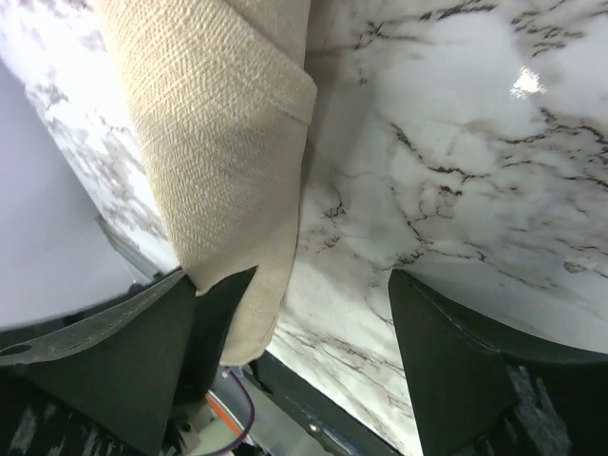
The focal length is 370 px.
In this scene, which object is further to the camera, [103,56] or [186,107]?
[103,56]

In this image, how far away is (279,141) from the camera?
11.2 cm

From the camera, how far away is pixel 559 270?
0.100m

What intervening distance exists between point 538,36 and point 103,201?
0.529 metres

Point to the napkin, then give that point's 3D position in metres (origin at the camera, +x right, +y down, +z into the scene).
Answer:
(219, 142), at (-0.024, -0.024, 0.102)

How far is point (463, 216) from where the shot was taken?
0.368ft

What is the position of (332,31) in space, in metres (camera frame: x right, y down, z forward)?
(0.008, -0.057, 0.106)

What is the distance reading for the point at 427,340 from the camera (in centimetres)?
10.4

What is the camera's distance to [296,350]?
289mm

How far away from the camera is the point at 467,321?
91 millimetres

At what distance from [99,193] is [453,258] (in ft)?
1.569

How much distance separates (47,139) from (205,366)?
49.1cm

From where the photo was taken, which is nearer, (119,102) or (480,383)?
(480,383)

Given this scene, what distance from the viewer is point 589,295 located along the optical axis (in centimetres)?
9.8

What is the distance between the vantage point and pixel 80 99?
30.7 centimetres

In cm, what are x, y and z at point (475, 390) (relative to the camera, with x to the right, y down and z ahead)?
(3.5, 3.3, 7.6)

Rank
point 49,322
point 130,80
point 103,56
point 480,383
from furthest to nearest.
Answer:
point 103,56, point 49,322, point 130,80, point 480,383

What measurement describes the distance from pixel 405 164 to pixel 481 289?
0.161ft
